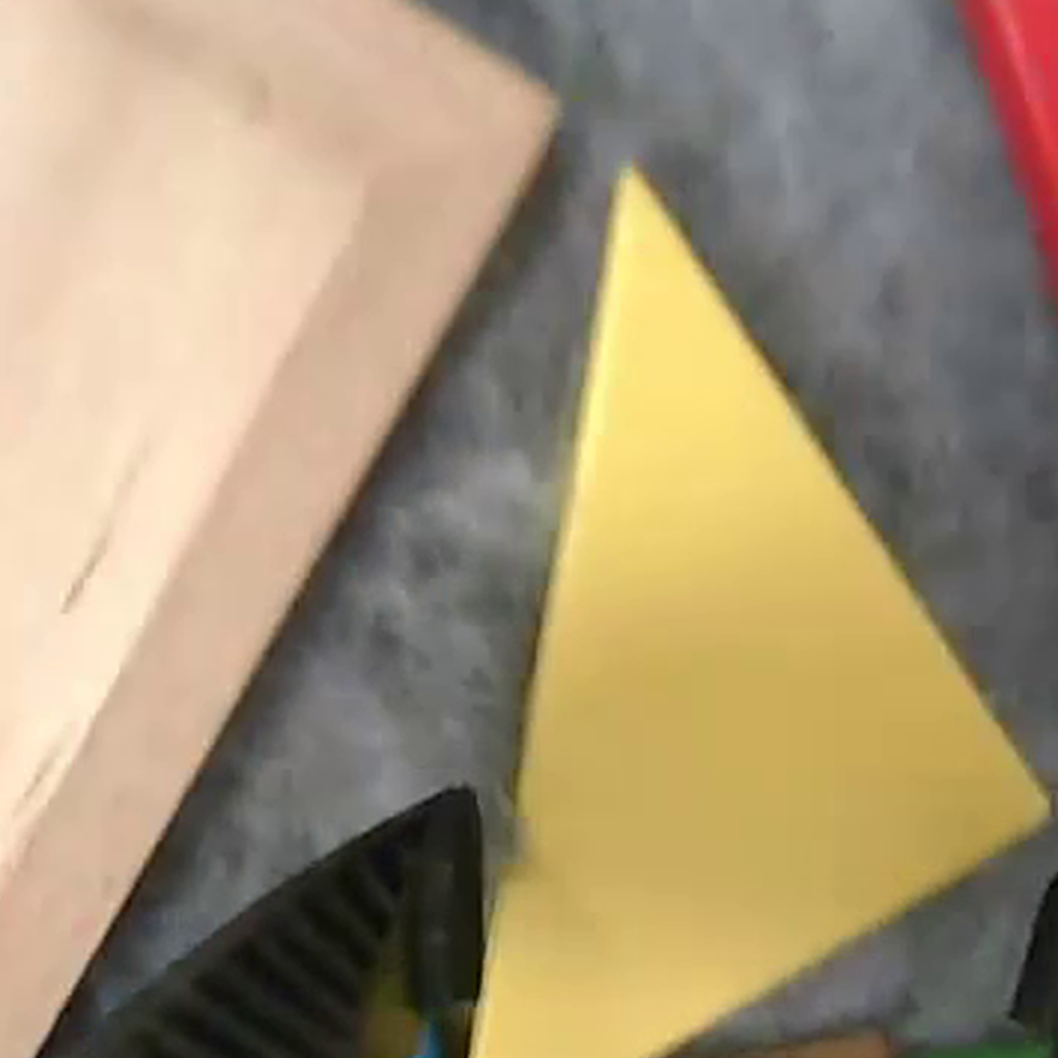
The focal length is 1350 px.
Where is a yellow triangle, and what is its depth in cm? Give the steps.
Position in the image: (743, 660)
Edges: (535, 662), (1011, 742)
Size in the image = √((1011 − 535)² + (742 − 662)²) = 483 px
True size ≈ 4.2 cm
Distance from the camera = focal length × true size ÷ size in the image = 1350 × 4.2 ÷ 483 = 11.7 cm
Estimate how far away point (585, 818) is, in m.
0.120
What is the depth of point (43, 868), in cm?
12.2
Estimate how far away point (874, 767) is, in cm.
11.8
